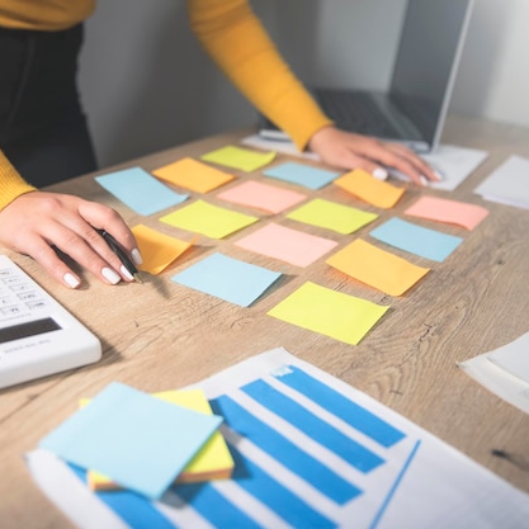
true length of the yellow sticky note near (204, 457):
8.1 cm
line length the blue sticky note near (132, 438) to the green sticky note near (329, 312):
20.4 cm
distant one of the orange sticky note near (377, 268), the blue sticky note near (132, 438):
the orange sticky note
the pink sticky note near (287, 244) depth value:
75.3 cm
